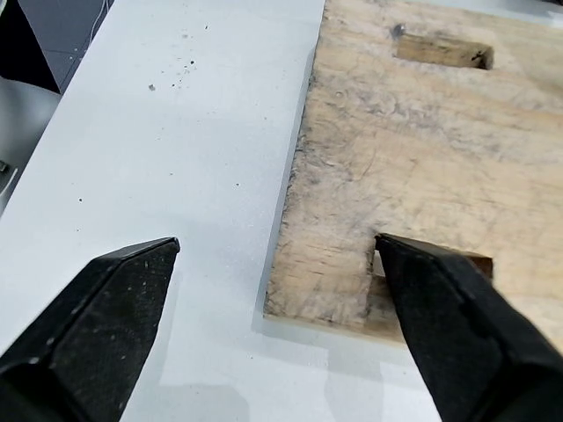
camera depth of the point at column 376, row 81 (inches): 4.6
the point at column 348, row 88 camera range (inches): 4.6
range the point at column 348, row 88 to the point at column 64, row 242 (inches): 5.8
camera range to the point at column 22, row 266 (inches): 4.7
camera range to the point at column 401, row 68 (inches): 4.7
